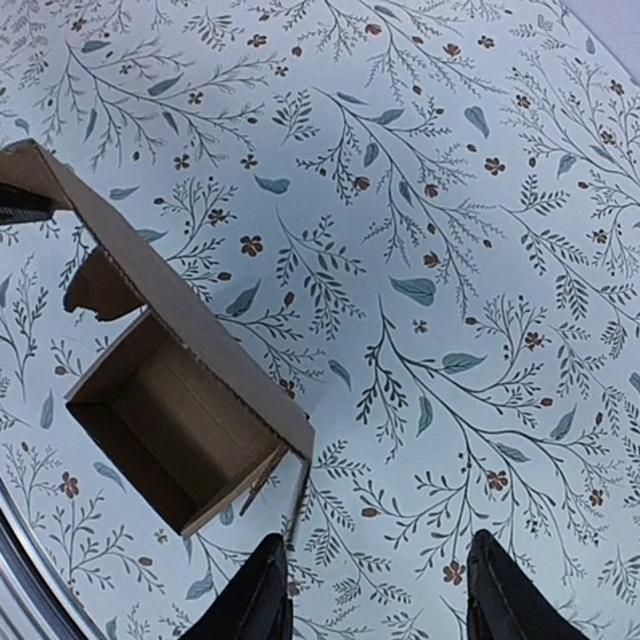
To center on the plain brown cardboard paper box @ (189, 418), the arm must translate left.
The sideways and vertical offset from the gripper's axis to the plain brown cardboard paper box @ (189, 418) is 125 mm left and 96 mm down.
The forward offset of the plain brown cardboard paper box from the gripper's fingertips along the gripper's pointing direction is 174 mm.
